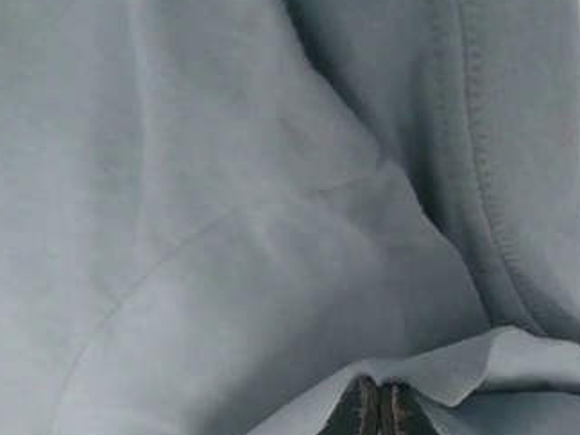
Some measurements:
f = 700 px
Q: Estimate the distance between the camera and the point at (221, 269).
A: 18.2 cm
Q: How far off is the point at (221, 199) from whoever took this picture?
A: 17.2 cm
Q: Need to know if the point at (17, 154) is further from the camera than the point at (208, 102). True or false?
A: True
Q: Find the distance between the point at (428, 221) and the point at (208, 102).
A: 5.5 cm
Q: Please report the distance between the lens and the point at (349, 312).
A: 17.1 cm
